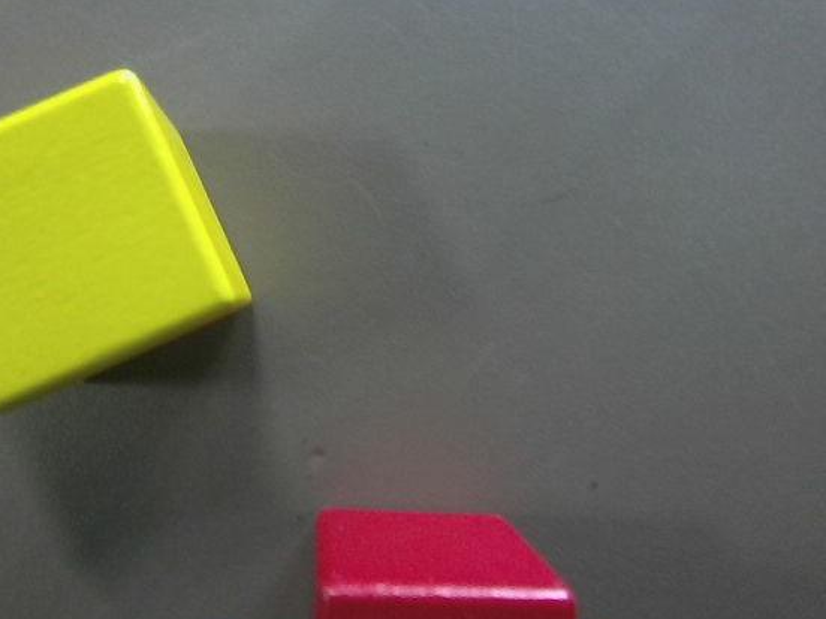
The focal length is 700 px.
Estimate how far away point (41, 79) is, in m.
0.18
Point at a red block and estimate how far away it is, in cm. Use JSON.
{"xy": [395, 571], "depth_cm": 13.8}
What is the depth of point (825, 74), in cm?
18.9
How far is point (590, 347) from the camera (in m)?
0.18
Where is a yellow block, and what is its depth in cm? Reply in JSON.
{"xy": [63, 229], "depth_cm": 12.7}
